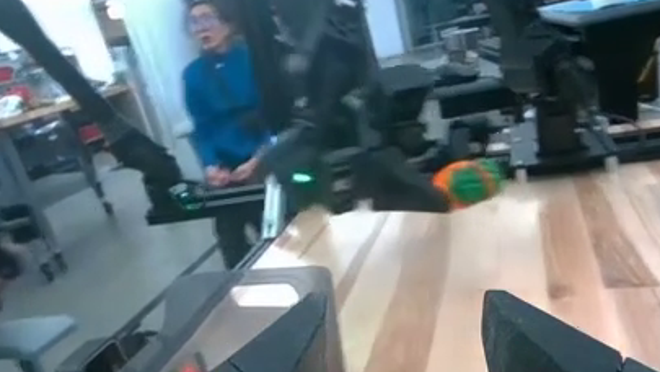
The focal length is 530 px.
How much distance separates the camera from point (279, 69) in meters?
0.724

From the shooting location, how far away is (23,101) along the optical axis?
3262mm

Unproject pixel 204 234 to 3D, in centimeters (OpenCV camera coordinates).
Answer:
(-19.0, 7.4, 81.3)

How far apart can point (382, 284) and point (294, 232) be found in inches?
8.49

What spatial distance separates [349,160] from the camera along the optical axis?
45.6 cm

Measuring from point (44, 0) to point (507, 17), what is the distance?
14.757 feet

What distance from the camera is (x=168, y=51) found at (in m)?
4.333

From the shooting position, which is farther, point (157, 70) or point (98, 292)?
point (157, 70)

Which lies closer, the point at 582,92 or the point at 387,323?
the point at 387,323

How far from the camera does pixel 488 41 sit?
1.382 meters

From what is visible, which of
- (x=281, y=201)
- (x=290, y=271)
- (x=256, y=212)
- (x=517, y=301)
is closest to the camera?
(x=517, y=301)

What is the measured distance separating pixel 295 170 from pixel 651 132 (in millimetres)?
466

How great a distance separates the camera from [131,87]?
4.601 m

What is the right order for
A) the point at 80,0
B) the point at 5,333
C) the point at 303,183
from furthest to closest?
the point at 80,0 > the point at 5,333 > the point at 303,183

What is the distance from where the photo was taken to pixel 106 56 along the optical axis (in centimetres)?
441.7

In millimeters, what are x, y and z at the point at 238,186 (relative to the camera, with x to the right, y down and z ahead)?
(-145, 3, 858)

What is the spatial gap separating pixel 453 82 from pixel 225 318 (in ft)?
2.625

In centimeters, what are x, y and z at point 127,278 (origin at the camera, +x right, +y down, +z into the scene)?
(-114.6, 52.7, 304.1)

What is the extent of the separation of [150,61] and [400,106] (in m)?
4.210

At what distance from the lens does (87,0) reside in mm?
4276

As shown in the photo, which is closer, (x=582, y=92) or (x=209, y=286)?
(x=209, y=286)

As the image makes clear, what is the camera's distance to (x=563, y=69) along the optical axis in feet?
1.995

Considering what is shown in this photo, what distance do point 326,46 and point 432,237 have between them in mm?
227
